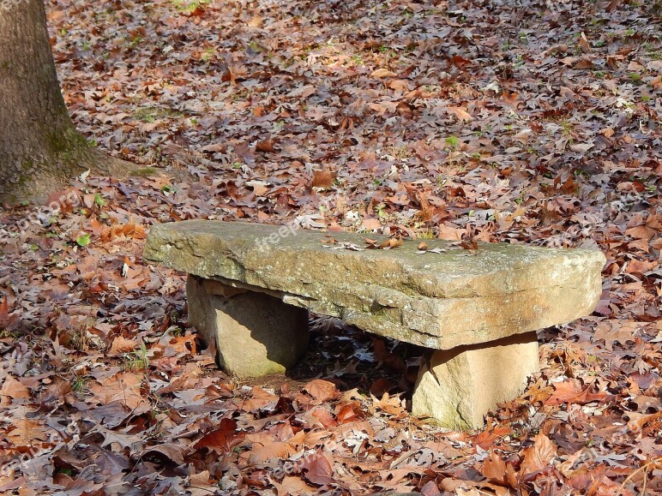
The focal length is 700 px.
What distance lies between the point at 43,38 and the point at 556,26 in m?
5.99

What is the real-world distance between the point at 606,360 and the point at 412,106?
425 centimetres

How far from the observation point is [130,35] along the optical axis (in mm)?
10084

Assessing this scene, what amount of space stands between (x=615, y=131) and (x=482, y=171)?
1320mm

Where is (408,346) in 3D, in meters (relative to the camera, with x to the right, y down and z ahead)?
(0.48, 0.61, 4.29)

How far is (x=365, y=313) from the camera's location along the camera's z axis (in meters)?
3.36

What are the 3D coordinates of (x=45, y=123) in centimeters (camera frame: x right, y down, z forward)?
(-247, -108, 601)

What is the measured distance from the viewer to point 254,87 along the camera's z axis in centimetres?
840

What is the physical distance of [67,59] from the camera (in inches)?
381

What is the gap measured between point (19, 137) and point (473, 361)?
174 inches

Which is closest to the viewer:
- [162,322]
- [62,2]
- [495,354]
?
[495,354]

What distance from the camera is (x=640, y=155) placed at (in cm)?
597

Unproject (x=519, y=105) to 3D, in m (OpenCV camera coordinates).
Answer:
(1.95, -1.47, 7.22)

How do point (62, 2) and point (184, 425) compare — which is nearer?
point (184, 425)

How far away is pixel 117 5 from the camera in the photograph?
1097 centimetres

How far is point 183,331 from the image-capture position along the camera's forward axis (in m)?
4.69

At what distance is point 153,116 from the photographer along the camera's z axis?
7995 mm

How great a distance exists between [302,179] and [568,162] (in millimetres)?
2389

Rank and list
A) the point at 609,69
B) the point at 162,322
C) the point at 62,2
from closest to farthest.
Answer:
the point at 162,322 → the point at 609,69 → the point at 62,2

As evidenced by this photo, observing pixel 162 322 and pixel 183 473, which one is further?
pixel 162 322

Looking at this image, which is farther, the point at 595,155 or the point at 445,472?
the point at 595,155

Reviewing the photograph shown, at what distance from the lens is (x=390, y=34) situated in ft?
29.9

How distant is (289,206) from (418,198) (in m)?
1.19
